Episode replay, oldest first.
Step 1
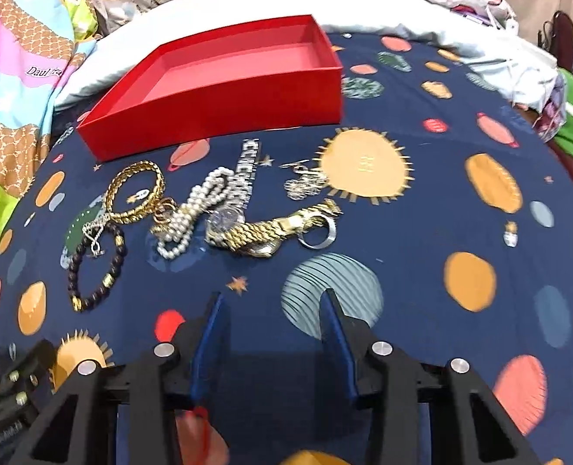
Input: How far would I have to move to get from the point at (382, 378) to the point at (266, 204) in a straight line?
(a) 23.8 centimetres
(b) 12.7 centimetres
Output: b
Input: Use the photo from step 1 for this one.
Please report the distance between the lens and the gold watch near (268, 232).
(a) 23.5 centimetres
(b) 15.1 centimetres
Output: b
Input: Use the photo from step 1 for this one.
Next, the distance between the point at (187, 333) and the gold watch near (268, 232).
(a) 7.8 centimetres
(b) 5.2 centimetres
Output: a
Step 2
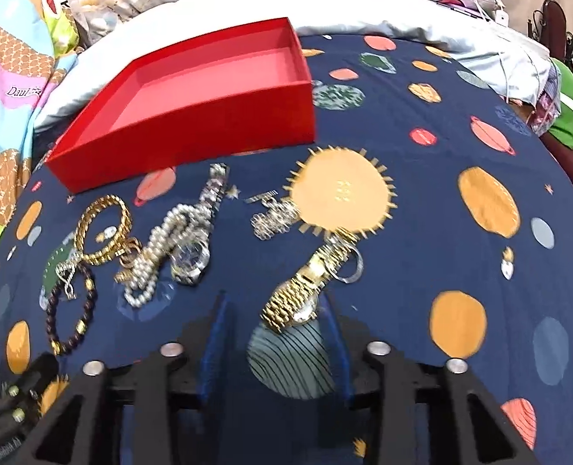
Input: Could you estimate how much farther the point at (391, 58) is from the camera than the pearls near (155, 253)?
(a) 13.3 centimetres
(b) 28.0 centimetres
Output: a
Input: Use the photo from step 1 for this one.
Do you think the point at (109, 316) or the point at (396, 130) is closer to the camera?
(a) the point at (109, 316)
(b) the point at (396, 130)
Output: a
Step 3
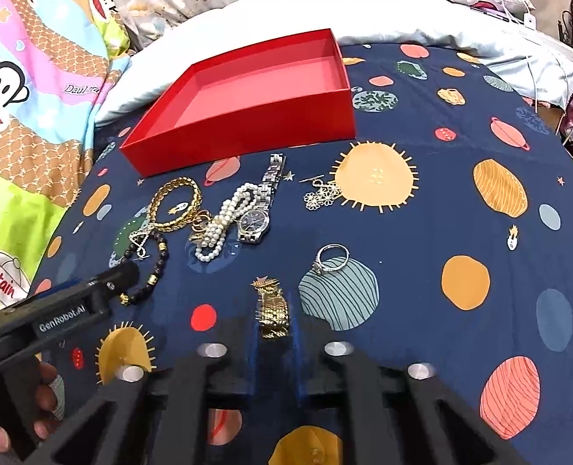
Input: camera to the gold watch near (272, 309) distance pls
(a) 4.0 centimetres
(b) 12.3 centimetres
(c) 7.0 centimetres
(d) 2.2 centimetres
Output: b
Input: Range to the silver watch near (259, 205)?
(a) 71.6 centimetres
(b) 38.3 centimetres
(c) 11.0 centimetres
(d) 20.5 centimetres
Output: d
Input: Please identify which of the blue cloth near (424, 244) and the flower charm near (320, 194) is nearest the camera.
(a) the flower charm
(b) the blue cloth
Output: b
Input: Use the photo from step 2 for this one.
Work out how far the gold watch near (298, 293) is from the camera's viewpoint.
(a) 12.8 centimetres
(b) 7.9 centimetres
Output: a
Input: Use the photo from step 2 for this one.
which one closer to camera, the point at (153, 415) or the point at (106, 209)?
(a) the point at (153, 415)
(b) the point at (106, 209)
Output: a
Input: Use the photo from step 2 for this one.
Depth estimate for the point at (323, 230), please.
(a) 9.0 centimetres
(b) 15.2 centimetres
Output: b
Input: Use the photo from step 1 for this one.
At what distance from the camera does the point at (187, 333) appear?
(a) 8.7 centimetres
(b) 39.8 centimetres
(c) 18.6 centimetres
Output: a
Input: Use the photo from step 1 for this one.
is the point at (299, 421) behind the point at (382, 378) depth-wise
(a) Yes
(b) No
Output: a
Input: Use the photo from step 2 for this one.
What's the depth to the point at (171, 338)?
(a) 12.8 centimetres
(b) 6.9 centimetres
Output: a
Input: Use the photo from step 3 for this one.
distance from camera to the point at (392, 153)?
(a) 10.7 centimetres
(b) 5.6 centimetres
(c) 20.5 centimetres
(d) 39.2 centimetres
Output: c
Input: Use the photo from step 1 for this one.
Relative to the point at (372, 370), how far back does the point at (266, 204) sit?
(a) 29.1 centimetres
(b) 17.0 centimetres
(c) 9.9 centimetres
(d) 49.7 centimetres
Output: c
